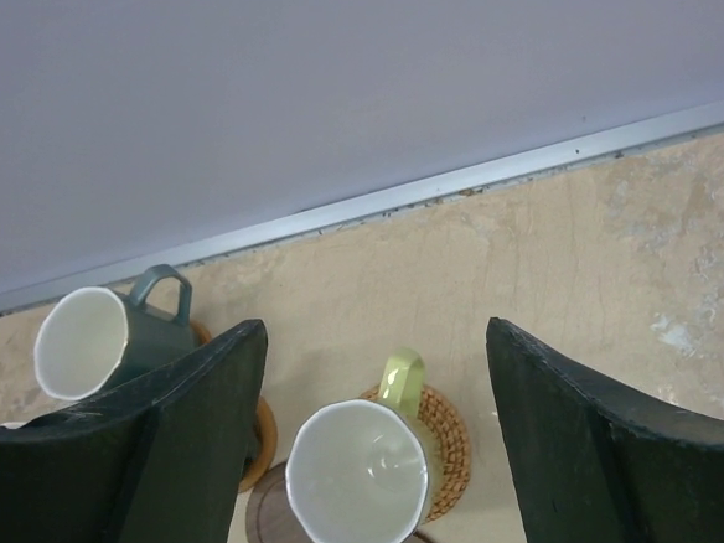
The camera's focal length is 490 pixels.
<question>Which of the two, the point at (x=216, y=428) or the point at (x=392, y=203), is further from the camera?
1: the point at (x=216, y=428) 2: the point at (x=392, y=203)</question>
<answer>2</answer>
<question>Quick one: the point at (x=455, y=191) or the point at (x=723, y=367), which is farther out from the camera?
1: the point at (x=723, y=367) 2: the point at (x=455, y=191)</question>
<answer>2</answer>
<question>Compare the depth of the point at (x=227, y=319) and the point at (x=71, y=60); which is closer to the camera?
1: the point at (x=227, y=319) 2: the point at (x=71, y=60)</question>
<answer>2</answer>
<question>How far into the scene is the point at (x=420, y=63), counting from the camera?
1: 328 mm 2: 794 mm 3: 510 mm 4: 1236 mm</question>
<answer>1</answer>
<question>Give the 3D distance separating the point at (x=723, y=367) and the point at (x=216, y=428).
1: 776 mm 2: 366 mm</question>
<answer>2</answer>
